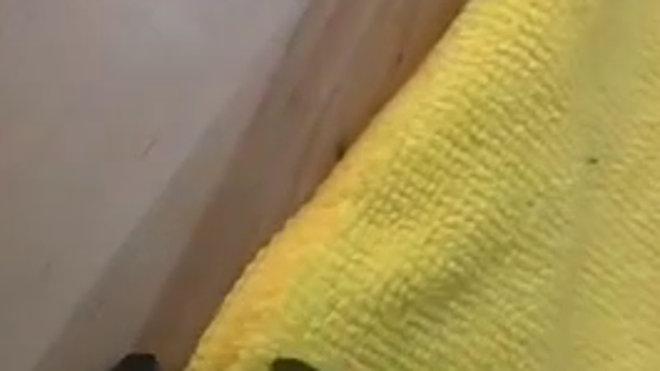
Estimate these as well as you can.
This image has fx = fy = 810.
So which is further, the spot at pixel (41, 324) or the spot at pixel (349, 148)? Reply in plain English.

Of the spot at pixel (41, 324) and the spot at pixel (349, 148), the more remote from the camera is the spot at pixel (349, 148).

What distance is the spot at pixel (41, 65) from the camera at? Reply in plain English.

The image puts the spot at pixel (41, 65) at a depth of 0.099 m.

Which sits in front relative to the camera, the spot at pixel (185, 180) or the spot at pixel (626, 103)? Reply in plain English.

Depth-wise, of the spot at pixel (185, 180) and the spot at pixel (626, 103), the nearer is the spot at pixel (185, 180).

the depth at the spot at pixel (108, 31)? Reply in plain English.

By my estimate, the spot at pixel (108, 31) is 0.103 m from the camera.

What is the depth value of the spot at pixel (195, 125)? Reply in plain English.

The range from the camera to the spot at pixel (195, 125) is 0.109 m.

